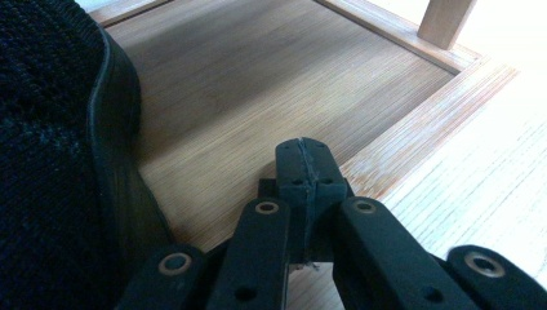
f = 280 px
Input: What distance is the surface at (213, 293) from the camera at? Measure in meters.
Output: 0.046 m
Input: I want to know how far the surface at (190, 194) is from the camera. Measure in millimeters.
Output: 121 mm
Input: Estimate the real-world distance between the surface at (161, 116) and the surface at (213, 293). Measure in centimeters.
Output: 12.0 cm
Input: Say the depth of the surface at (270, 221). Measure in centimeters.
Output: 6.8 cm
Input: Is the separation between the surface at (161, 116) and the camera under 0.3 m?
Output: Yes
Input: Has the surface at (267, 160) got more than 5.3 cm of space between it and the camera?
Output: Yes
